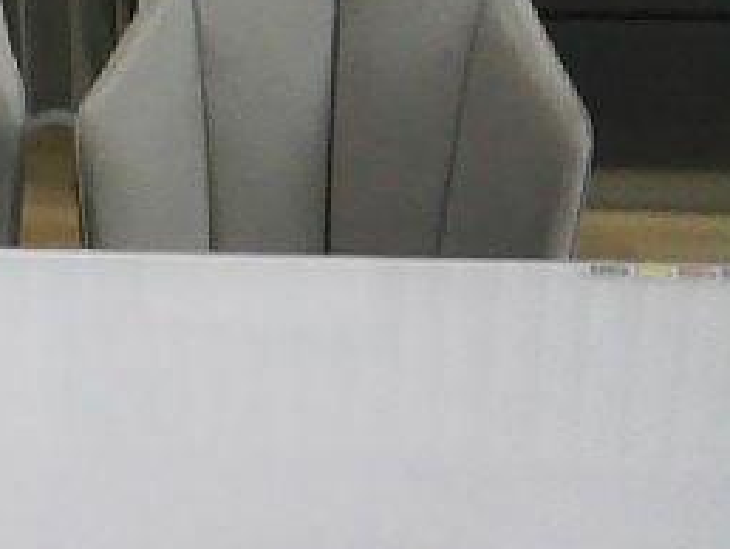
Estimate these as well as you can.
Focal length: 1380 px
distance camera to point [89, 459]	25 inches
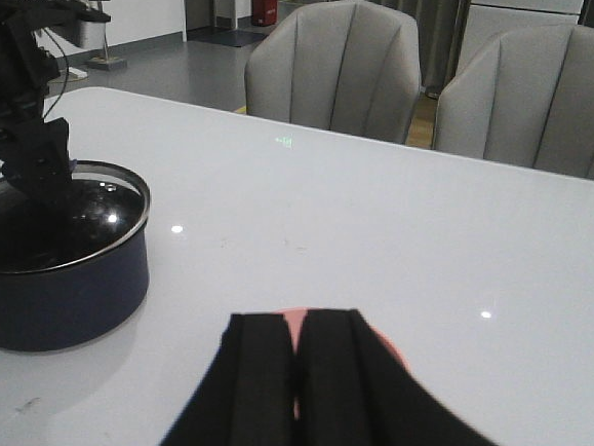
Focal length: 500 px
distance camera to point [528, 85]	43 inches
